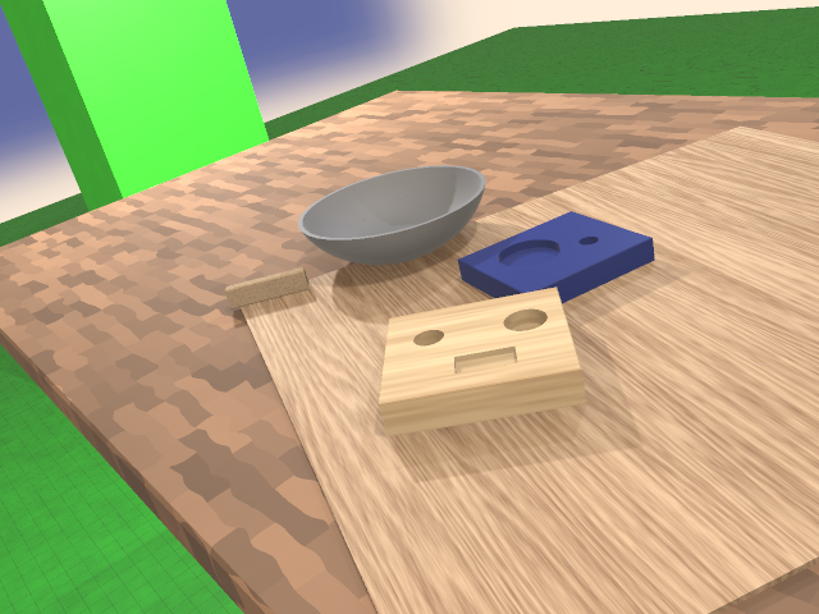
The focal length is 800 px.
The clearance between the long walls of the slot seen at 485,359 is 1.5 cm.
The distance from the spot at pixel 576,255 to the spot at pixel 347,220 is 20.2 cm.
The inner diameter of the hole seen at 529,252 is 3.7 cm.
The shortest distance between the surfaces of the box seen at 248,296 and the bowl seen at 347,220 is 1.7 cm.
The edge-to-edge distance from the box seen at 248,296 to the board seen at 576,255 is 10.8 cm.
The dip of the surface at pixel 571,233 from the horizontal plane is 0°.
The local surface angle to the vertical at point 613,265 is 0°.
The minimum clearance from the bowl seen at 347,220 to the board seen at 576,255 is 2.8 cm.
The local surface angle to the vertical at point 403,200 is 44°.
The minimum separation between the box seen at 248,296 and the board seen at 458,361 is 12.1 cm.
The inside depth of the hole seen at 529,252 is 0.5 cm.
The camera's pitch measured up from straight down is 64°.
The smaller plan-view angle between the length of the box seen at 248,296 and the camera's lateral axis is 6°.
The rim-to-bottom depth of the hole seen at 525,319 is 0.8 cm.
